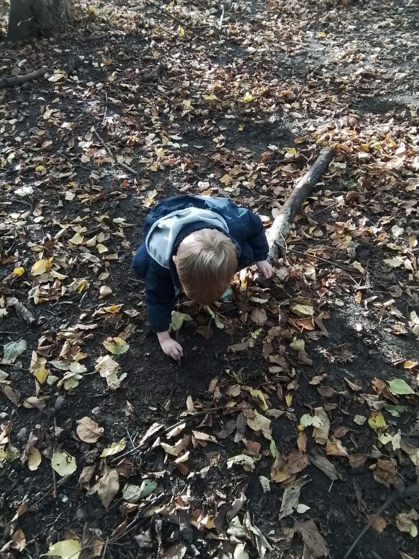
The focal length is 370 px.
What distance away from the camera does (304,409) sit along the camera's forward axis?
7.41 ft

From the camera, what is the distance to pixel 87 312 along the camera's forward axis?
8.93 feet

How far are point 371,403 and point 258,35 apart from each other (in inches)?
245

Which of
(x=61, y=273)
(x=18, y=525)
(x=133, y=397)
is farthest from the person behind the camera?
(x=61, y=273)

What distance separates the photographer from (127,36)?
18.9ft

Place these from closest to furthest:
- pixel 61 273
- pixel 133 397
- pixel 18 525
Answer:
pixel 18 525 → pixel 133 397 → pixel 61 273

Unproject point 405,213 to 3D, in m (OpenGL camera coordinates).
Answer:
(1.78, 0.60, -3.33)

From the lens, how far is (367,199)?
347cm

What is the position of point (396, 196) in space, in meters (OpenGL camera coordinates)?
(1.78, 0.78, -3.48)

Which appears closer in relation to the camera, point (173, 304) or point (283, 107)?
point (173, 304)

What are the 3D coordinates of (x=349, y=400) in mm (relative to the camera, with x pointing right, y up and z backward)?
(874, -755, -2287)

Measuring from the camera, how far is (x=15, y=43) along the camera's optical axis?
5391mm

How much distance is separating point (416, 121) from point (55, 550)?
515 centimetres

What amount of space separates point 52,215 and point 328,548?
10.5ft

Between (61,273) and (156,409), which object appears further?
(61,273)

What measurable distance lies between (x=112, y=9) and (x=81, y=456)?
24.2ft

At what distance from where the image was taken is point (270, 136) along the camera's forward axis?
4.20 metres

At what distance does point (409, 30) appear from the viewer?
620 centimetres

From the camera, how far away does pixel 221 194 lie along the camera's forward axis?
3.60 metres

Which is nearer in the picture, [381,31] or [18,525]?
[18,525]

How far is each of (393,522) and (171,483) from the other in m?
1.16

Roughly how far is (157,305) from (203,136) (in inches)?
104

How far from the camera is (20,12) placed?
5262 millimetres
